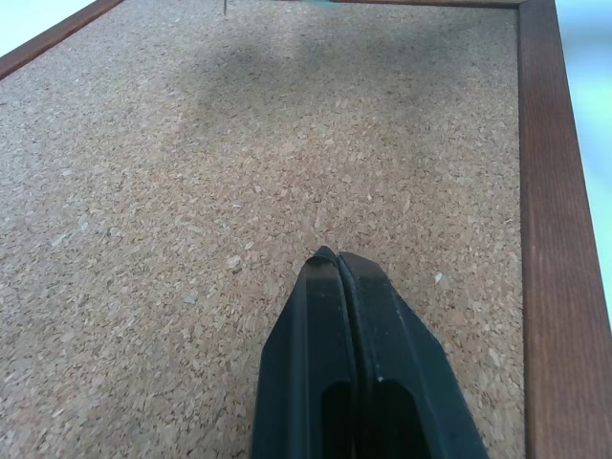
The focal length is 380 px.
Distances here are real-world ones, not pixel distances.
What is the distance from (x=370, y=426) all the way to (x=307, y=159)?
97 millimetres

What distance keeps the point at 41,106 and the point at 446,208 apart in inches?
7.40

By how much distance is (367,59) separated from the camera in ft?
0.589

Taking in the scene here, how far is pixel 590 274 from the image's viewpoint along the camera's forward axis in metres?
0.097

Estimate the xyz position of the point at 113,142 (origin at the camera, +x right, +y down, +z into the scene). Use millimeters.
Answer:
(-79, -38, 154)

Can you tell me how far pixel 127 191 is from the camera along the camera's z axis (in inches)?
5.26

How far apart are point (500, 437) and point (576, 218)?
0.223 feet

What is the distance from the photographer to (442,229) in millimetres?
112

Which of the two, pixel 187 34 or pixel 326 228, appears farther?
pixel 187 34

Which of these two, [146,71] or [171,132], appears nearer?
[171,132]

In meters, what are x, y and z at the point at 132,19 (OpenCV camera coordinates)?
(-0.112, -0.138, 0.240)

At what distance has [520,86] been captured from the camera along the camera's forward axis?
15.4 cm

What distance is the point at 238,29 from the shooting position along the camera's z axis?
0.710ft

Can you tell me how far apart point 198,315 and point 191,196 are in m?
0.046

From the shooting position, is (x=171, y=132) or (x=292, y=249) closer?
(x=292, y=249)

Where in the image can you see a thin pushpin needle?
(225, 7)

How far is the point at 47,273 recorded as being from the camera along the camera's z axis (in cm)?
11.4

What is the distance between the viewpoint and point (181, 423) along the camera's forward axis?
84mm
